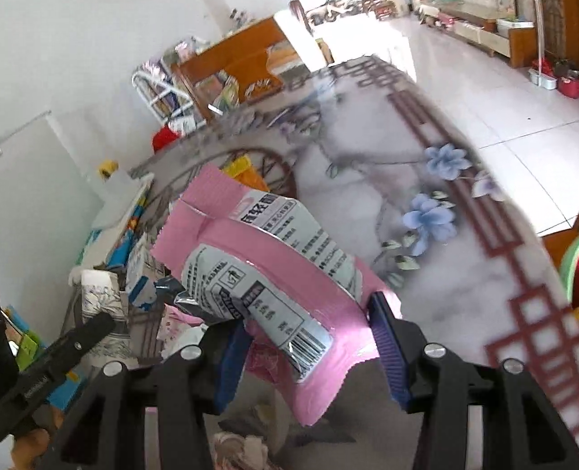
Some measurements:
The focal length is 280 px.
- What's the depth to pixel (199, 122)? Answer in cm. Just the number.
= 112.1
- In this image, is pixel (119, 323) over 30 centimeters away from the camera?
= no
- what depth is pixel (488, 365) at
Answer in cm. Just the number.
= 15.2
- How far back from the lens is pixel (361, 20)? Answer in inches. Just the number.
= 134.1
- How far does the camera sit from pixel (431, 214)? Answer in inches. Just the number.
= 10.0
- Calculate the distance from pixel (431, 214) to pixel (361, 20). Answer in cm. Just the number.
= 478.0
